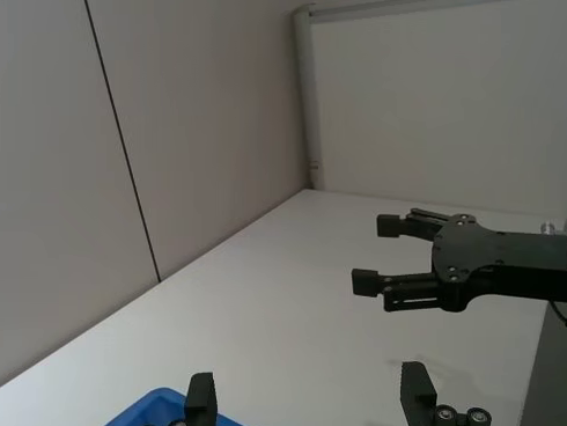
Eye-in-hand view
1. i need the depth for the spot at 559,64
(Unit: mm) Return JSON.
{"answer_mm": 671}
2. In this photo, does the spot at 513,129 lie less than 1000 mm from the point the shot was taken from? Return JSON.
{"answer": true}
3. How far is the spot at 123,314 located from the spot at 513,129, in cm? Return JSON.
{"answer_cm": 65.8}
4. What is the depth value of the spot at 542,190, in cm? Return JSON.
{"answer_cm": 74.4}
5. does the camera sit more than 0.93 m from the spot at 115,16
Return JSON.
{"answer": false}
